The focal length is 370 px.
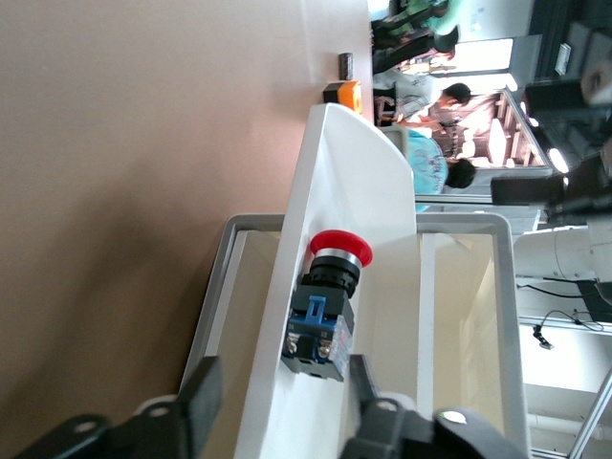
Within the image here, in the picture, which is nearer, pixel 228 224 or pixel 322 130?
pixel 322 130

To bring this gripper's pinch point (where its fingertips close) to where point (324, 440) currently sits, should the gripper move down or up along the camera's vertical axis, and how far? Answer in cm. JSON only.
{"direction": "down", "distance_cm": 8.4}

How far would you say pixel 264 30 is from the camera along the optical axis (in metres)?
0.490

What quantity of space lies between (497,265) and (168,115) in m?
0.314

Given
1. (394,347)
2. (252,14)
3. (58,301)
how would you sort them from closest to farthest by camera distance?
1. (58,301)
2. (394,347)
3. (252,14)

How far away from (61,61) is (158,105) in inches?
3.33

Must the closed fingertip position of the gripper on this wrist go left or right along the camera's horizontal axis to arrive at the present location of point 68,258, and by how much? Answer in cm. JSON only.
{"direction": "left", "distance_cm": 14.4}

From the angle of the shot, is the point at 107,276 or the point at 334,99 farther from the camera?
the point at 334,99

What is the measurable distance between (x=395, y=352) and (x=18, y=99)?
1.052 ft

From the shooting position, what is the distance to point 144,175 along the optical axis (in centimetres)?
29.5

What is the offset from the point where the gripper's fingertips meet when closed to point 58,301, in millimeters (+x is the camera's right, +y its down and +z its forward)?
(-146, -20, 66)

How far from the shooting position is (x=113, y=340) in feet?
0.893

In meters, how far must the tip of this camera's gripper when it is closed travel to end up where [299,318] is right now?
0.029

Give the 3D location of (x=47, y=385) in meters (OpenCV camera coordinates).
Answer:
(-0.161, 0.093, 0.225)

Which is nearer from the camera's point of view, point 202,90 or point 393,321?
point 393,321

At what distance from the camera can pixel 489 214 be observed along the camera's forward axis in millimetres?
341

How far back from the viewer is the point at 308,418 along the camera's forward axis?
0.781 ft

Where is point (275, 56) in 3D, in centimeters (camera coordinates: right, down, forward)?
(-4.8, -25.5, 53.1)

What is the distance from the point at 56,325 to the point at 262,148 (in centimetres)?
33.5

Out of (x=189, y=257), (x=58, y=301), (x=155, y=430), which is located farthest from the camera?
(x=189, y=257)

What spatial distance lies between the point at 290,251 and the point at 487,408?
0.223 m

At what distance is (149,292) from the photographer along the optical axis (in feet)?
1.007

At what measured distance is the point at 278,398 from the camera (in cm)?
20.4

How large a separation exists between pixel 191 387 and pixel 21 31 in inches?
8.52

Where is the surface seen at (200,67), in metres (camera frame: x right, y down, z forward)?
(-0.106, -0.162, 0.358)

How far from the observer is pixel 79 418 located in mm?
107

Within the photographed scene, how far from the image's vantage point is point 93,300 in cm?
25.4
